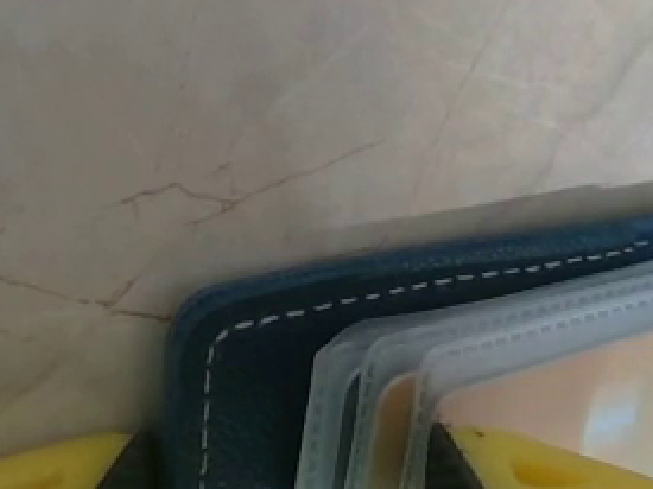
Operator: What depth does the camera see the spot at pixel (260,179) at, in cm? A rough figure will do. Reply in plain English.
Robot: The spot at pixel (260,179) appears at a camera distance of 9 cm.
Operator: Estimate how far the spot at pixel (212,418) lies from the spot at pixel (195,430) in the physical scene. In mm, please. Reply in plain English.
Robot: The distance separating the spot at pixel (195,430) and the spot at pixel (212,418) is roughly 2 mm.
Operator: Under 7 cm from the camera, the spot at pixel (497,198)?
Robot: no
